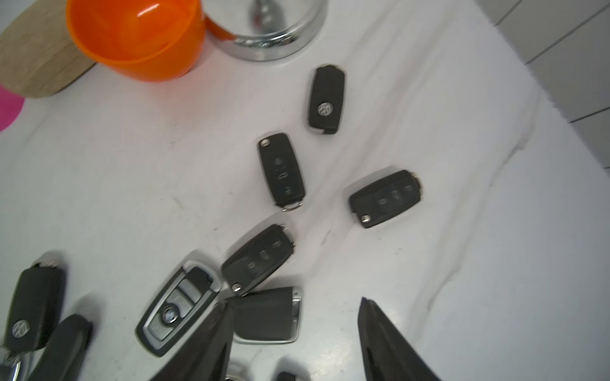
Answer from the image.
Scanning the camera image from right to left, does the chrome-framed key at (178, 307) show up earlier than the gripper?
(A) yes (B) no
B
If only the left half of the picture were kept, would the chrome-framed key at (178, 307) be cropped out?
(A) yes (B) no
B
